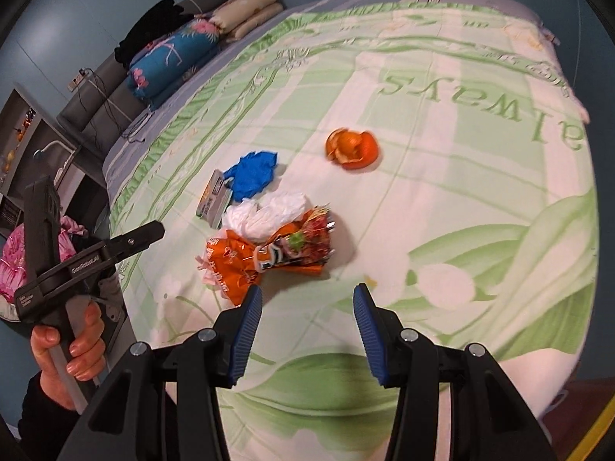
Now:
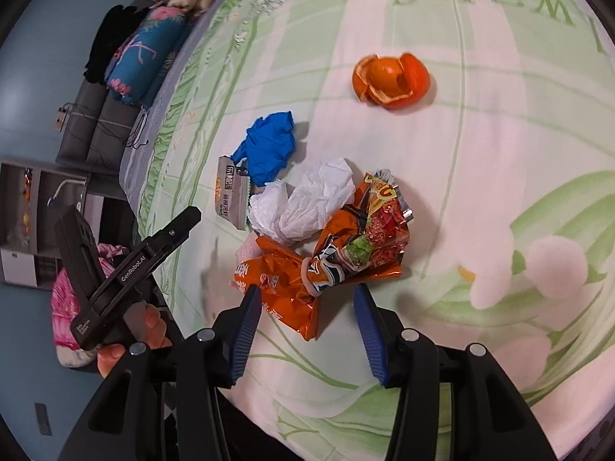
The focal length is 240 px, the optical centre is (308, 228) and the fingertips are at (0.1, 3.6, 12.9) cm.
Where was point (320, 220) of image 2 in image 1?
[275, 228]
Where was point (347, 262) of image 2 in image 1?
[286, 247]
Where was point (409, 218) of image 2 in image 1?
[331, 227]
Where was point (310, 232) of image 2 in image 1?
[265, 236]
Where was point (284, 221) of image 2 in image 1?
[250, 224]
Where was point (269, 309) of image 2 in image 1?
[220, 281]
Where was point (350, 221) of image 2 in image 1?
[295, 229]
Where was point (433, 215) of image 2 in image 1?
[353, 241]
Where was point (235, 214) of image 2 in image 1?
[213, 215]
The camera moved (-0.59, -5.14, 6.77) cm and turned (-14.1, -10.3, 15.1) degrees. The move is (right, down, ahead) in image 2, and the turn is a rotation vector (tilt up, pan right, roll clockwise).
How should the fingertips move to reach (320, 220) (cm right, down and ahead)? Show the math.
Same point in image 1: (275, 228)
Lens distortion: small
Corrected for the turn = (275, 228) rotated by (14.1, 10.3, -15.1) degrees = (311, 172)
Shift in y = 172 − 220 = -48 px
Pixels from centre = 172 − 228 = -56 px
Depth = (focal length × move down − pixels from centre × move ahead) / shift = (240 × (-5.14) − (-56) × 6.77) / (-48) = (-1233.6 − (-379.12)) / (-48) = -854.48 / (-48) = 17.8 cm
Right of the camera = (x − centre x) × depth / focal length = (320 − 308) × 17.8 / 240 = 0.9 cm
Down from the camera = (y − centre y) × depth / focal length = (220 − 228) × 17.8 / 240 = -0.6 cm
From the fingertips = (right, down, depth) − fingertips = (0.9, -0.6, 17.8) − (0.1, 3.6, 12.9) = (0.8, -4.2, 4.9) cm
Is that point where the fingertips would close? no
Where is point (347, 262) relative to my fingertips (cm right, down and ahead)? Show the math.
Same point in image 1: (286, 247)
Lens distortion: small
Corrected for the turn = (286, 247) rotated by (14.1, 10.3, -15.1) degrees = (327, 187)
Shift in y = 187 − 262 = -75 px
Pixels from centre = 187 − 228 = -41 px
Depth = (focal length × move down − pixels from centre × move ahead) / shift = (240 × (-5.14) − (-41) × 6.77) / (-75) = (-1233.6 − (-277.57)) / (-75) = -956.03 / (-75) = 12.7 cm
Right of the camera = (x − centre x) × depth / focal length = (347 − 308) × 12.7 / 240 = 2.1 cm
Down from the camera = (y − centre y) × depth / focal length = (262 − 228) × 12.7 / 240 = 1.8 cm
From the fingertips = (right, down, depth) − fingertips = (2.1, 1.8, 12.7) − (0.1, 3.6, 12.9) = (2.0, -1.8, -0.2) cm
Is that point where the fingertips would close? maybe
